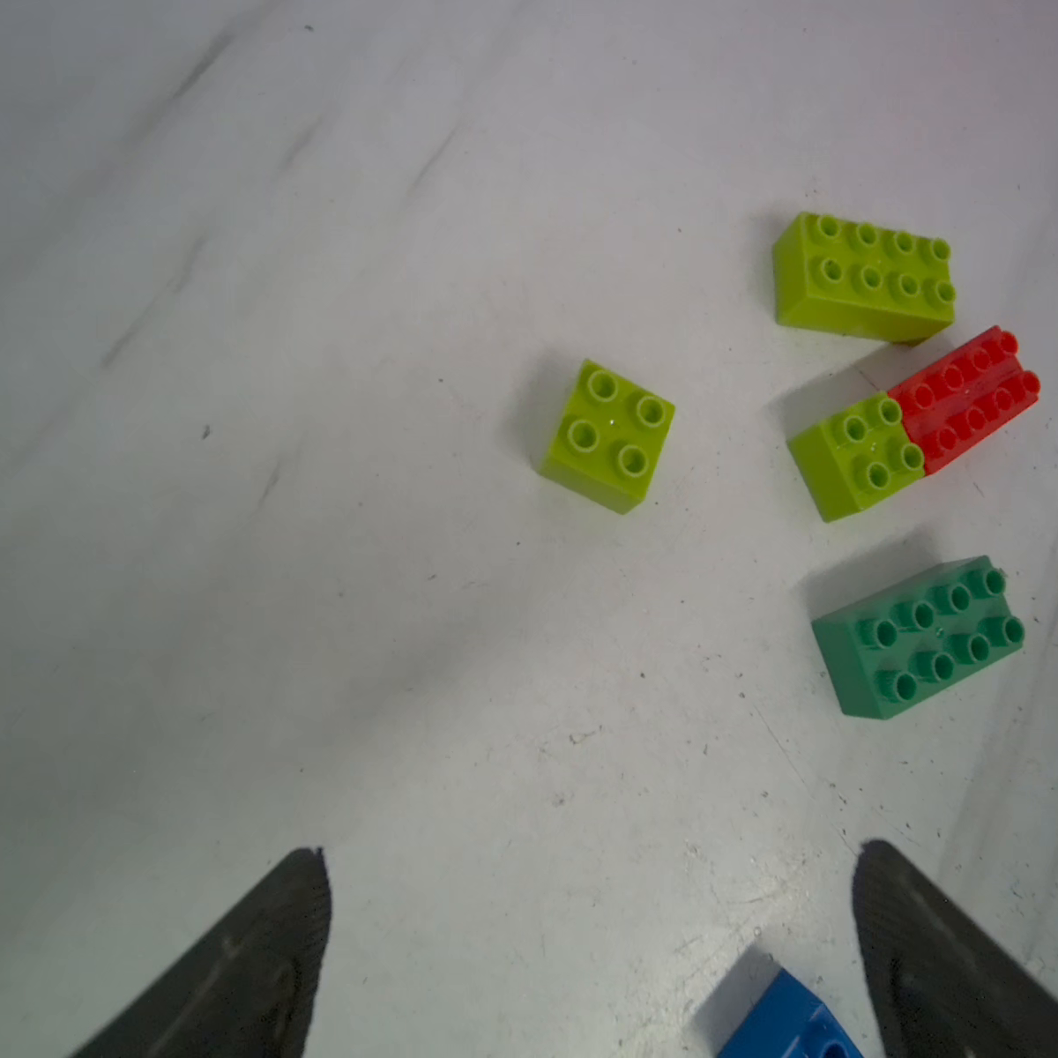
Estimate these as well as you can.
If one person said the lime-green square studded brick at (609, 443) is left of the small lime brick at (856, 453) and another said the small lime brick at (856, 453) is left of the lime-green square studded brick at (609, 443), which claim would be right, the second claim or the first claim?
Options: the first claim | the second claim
the first claim
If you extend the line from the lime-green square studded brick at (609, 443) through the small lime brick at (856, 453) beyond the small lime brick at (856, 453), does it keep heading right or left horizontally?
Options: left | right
right
